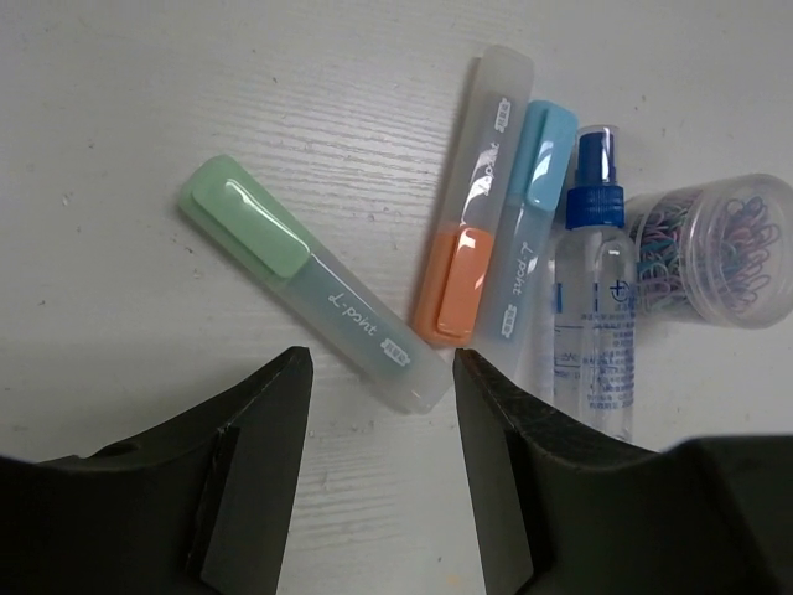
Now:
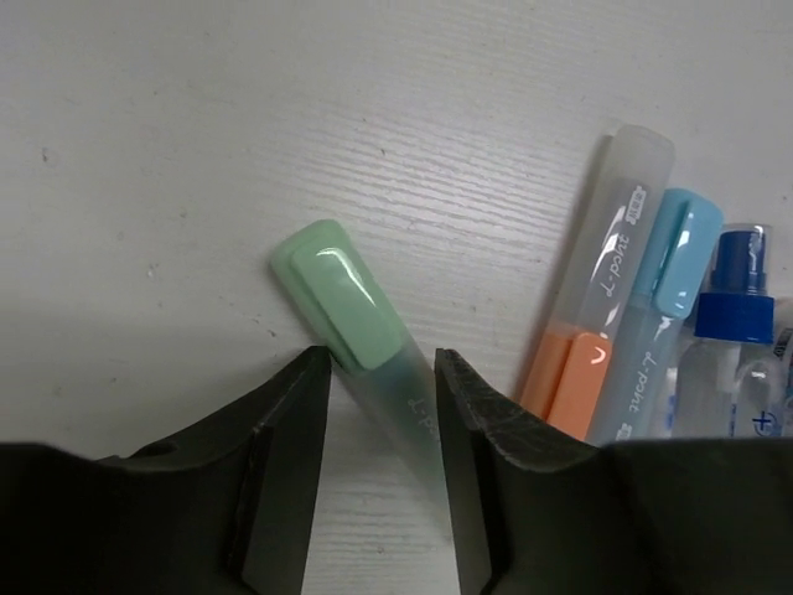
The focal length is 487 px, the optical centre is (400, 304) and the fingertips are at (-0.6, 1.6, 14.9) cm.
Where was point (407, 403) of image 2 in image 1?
[327, 299]
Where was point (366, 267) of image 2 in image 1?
[266, 191]
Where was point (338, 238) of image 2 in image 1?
[235, 170]
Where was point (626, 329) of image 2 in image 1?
[505, 224]
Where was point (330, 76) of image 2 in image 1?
[218, 11]
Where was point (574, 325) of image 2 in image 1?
[458, 223]
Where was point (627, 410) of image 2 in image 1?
[511, 293]
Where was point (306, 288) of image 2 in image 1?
[211, 217]
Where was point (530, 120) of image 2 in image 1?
[407, 46]
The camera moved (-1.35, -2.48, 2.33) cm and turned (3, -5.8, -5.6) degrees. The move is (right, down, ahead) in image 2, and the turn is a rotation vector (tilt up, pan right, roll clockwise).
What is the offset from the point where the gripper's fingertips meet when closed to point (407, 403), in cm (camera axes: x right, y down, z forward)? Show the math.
In image 1: (327, 299)
Lens distortion: small
Corrected for the turn = (327, 299) rotated by (-3, 5.8, 5.6) degrees = (376, 320)
Disparity in y = 320 - 403 = -83 px
Pixels from centre = 320 - 304 = 16 px
Depth = (focal length × move down - pixels from centre × move ahead) / disparity = (487 × (-2.48) - 16 × 2.33) / (-83) = (-1207.76 - 37.28) / (-83) = -1245.04 / (-83) = 15.0 cm
Right of the camera = (x - centre x) × depth / focal length = (407 - 400) × 15.0 / 487 = 0.2 cm
Down from the camera = (y - centre y) × depth / focal length = (403 - 304) × 15.0 / 487 = 3.0 cm
Offset = (right, down, depth) - fingertips = (0.2, 3.0, 15.0) - (-0.6, 1.6, 14.9) = (0.8, 1.4, 0.1) cm
If I closed now, would that point be between the fingertips? maybe
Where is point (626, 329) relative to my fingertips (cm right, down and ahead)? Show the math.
In image 1: (505, 224)
Lens distortion: small
Corrected for the turn = (505, 224) rotated by (-3, 5.8, 5.6) degrees = (563, 261)
Disparity in y = 261 - 329 = -68 px
Pixels from centre = 261 - 304 = -43 px
Depth = (focal length × move down - pixels from centre × move ahead) / disparity = (487 × (-2.48) - (-43) × 2.33) / (-68) = (-1207.76 - (-100.19)) / (-68) = -1107.57 / (-68) = 16.3 cm
Right of the camera = (x - centre x) × depth / focal length = (626 - 400) × 16.3 / 487 = 7.6 cm
Down from the camera = (y - centre y) × depth / focal length = (329 - 304) × 16.3 / 487 = 0.8 cm
Offset = (right, down, depth) - fingertips = (7.6, 0.8, 16.3) - (-0.6, 1.6, 14.9) = (8.2, -0.8, 1.4) cm
If I closed now, would that point be between the fingertips? no
